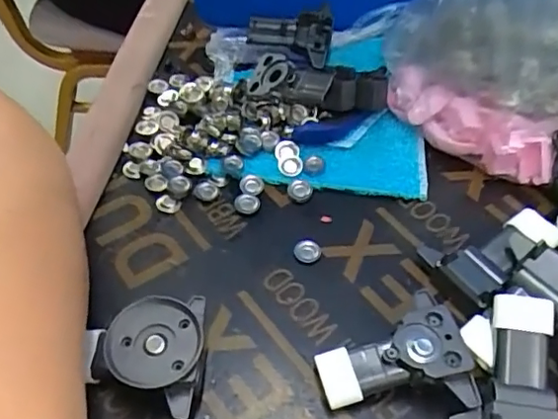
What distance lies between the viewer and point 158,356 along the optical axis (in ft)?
0.803

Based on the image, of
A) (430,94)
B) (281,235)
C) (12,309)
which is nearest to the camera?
(12,309)

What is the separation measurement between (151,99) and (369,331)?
0.708 feet

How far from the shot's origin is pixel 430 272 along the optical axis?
30.0 centimetres

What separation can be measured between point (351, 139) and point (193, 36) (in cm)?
15.8

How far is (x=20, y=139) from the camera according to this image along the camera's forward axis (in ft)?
0.879

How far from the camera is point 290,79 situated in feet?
1.168

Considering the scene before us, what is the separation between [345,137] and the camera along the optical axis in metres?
0.358

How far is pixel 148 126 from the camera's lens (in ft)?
1.193

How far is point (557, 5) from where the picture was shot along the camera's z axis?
0.322m

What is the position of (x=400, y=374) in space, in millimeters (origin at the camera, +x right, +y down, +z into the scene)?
(54, 73, 252)

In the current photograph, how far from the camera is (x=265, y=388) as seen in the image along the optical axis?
26.2 cm

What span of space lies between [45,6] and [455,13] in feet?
2.663

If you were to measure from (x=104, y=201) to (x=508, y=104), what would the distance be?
248mm

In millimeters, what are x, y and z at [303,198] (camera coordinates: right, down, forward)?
(14, -7, 336)

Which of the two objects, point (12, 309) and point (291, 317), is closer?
point (12, 309)

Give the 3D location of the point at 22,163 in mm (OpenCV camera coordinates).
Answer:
(-115, -20, 254)

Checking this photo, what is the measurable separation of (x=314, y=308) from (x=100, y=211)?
13.7 centimetres

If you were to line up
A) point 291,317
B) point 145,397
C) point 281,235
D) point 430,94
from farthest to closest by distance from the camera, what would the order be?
point 430,94, point 281,235, point 291,317, point 145,397

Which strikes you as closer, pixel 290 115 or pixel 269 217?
pixel 269 217

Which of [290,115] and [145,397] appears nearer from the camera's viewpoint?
[145,397]

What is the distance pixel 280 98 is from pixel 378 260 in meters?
0.122

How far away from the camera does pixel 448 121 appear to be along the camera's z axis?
0.361m
